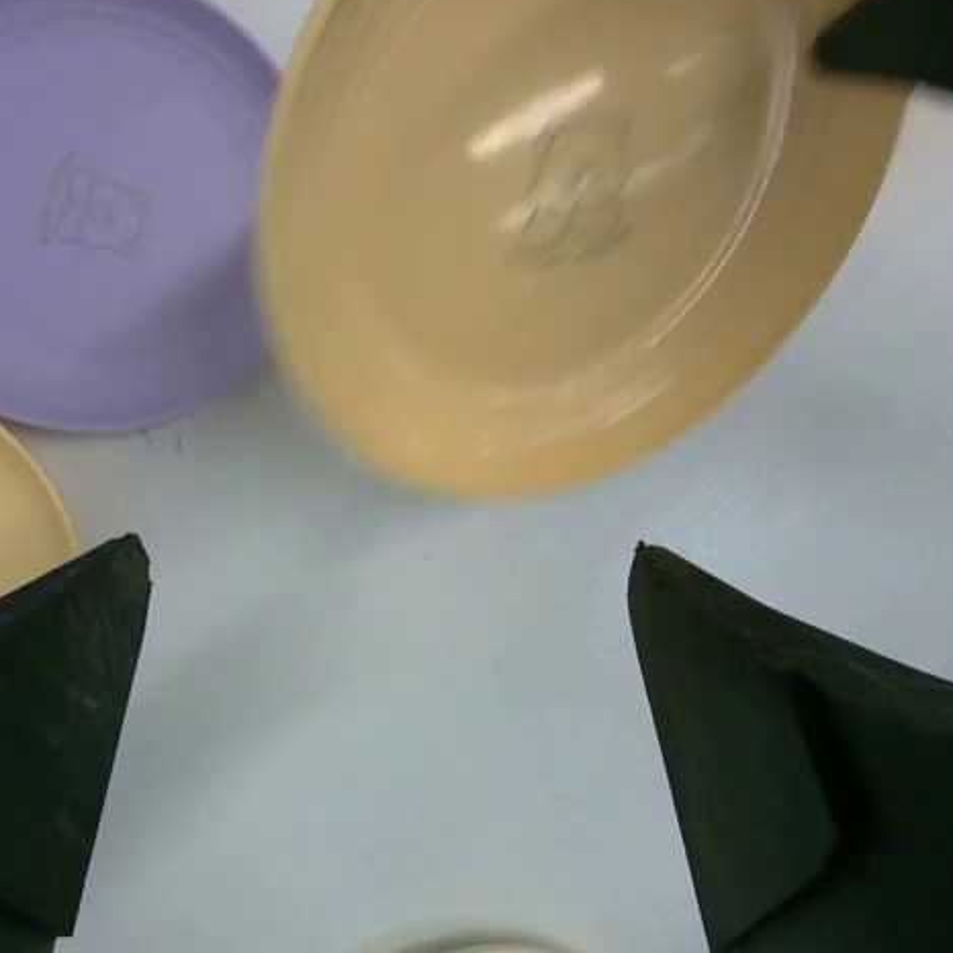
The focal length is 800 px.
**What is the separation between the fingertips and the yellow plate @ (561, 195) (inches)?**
5.1 inches.

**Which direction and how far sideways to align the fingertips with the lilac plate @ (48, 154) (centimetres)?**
Left 16.2 centimetres.

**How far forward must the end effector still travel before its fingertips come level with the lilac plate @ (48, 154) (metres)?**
0.253 metres.

